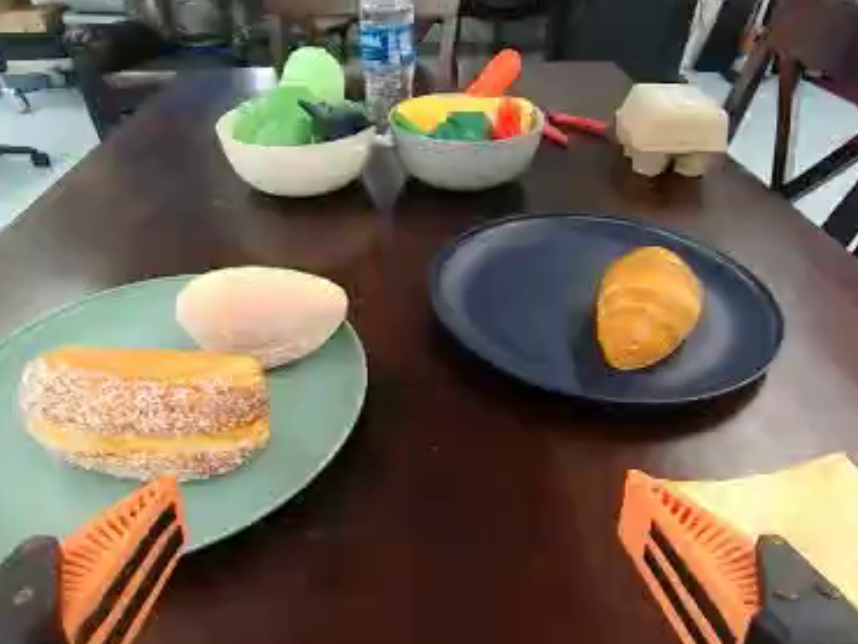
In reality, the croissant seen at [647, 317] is 69 mm wide.
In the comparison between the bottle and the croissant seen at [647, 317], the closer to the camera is the croissant.
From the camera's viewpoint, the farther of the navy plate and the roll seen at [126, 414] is the navy plate.
